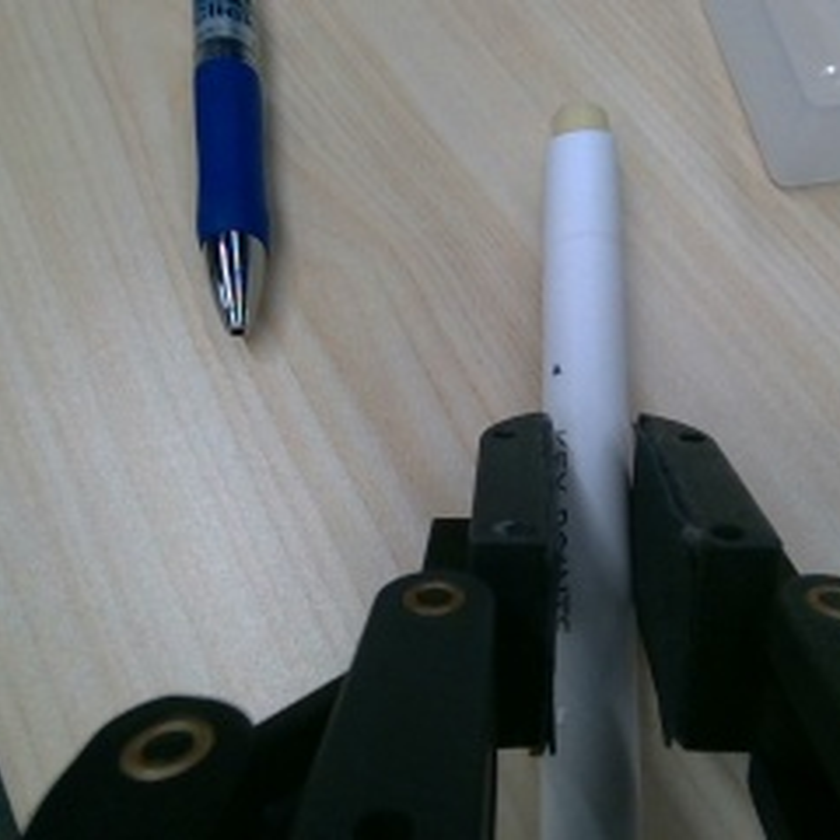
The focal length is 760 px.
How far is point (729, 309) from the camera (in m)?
0.129
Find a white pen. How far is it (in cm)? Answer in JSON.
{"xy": [589, 775], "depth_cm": 8.1}
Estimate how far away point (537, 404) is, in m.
0.117
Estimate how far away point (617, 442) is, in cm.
9.5
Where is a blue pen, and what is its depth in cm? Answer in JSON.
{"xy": [229, 85], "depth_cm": 13.5}
